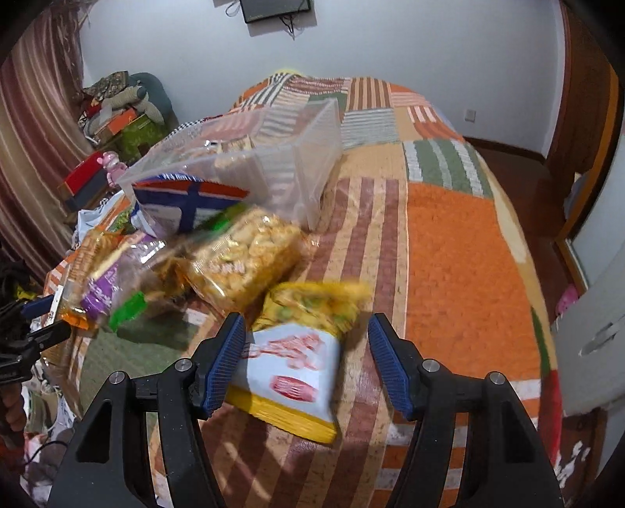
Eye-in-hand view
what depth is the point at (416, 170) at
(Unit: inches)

8.5 in.

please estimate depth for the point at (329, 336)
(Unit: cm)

10.2 cm.

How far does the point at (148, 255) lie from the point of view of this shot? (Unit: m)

0.134 m.

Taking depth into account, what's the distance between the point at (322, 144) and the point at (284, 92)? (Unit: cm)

51.4 cm.

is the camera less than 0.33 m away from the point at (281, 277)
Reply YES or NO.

YES.

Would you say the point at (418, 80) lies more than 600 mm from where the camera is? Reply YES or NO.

YES.

